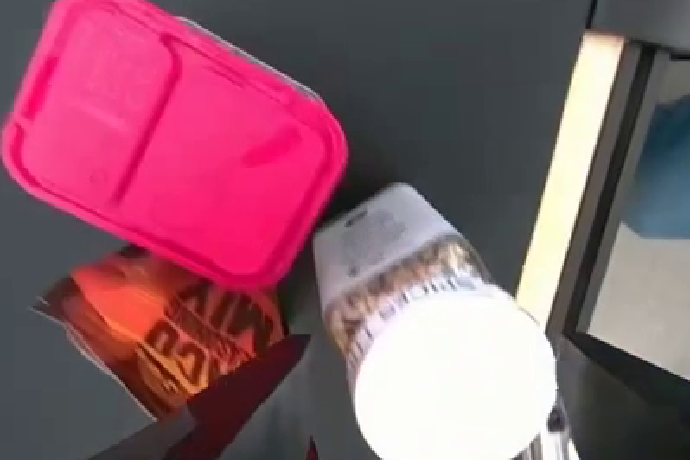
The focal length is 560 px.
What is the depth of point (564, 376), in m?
0.101
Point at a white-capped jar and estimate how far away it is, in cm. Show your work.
Position in the image: (448, 353)
Edges: (350, 385), (501, 291)
Size in the image = √((501 - 350)² + (385 - 291)²) = 178 px
Real size ≈ 3.7 cm
Distance from the camera = focal length × real size / size in the image = 560 × 3.7 / 178 = 11.6 cm
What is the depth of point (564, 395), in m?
0.100
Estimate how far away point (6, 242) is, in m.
0.199
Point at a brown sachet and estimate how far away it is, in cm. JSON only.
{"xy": [168, 329], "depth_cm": 13.3}
